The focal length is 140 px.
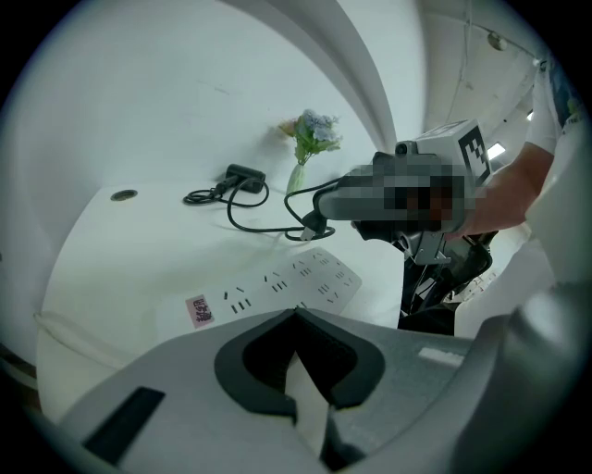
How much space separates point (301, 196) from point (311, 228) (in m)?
0.519

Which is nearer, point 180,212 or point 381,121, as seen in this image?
point 180,212

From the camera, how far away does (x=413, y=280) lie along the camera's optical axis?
83.8 centimetres

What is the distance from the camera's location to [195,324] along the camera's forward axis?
3.30 inches

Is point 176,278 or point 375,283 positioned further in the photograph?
point 375,283

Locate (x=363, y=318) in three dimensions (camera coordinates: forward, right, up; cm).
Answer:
(18.8, 10.3, -12.9)

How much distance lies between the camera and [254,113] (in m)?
0.393

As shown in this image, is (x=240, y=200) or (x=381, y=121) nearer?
(x=240, y=200)

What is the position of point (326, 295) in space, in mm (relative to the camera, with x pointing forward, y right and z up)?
(154, 34, -70)

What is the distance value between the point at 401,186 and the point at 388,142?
190.6cm

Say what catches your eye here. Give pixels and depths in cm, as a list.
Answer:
- white power strip (277, 285): 14.5 cm

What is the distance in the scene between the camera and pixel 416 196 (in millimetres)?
94

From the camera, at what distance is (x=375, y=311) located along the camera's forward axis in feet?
0.683

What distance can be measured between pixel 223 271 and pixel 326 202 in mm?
155

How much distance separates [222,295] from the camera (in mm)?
113

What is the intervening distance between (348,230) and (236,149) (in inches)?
19.62

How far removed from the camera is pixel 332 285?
172 mm

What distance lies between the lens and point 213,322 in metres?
0.090
